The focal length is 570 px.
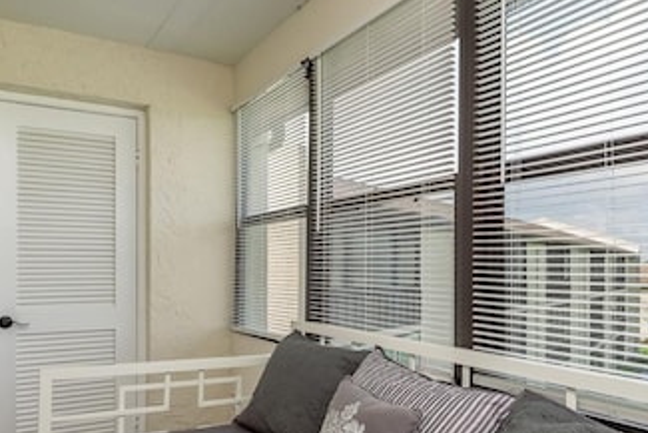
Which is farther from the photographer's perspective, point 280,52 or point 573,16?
point 280,52

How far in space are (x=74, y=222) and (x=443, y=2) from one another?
7.34 feet

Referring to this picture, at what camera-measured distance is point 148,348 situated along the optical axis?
311cm

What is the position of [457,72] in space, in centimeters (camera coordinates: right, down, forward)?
(43, -45, 186)

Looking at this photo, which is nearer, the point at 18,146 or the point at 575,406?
the point at 575,406

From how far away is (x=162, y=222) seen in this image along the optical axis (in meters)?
3.21

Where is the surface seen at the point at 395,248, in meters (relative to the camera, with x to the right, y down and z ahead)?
(0.27, 0.13, 2.13)

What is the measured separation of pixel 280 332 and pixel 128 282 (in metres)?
0.98

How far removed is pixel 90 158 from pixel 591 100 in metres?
2.63

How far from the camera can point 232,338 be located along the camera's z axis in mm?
3312

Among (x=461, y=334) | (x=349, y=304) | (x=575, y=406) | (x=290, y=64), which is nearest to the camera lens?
(x=575, y=406)

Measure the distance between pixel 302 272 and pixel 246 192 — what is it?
2.68 feet

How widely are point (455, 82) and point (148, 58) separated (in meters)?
2.01

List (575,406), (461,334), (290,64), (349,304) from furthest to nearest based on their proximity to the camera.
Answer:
(290,64)
(349,304)
(461,334)
(575,406)

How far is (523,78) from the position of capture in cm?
164

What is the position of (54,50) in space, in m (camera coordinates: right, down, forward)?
(-1.37, -0.83, 3.01)

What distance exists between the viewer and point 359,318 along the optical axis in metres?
2.29

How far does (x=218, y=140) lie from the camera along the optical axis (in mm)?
3430

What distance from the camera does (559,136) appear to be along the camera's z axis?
1.52 meters

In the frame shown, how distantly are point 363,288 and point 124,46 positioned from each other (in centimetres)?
195

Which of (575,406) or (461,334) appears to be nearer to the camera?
(575,406)

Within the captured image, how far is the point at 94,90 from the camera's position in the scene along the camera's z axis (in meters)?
3.09

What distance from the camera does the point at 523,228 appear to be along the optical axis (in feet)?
5.26
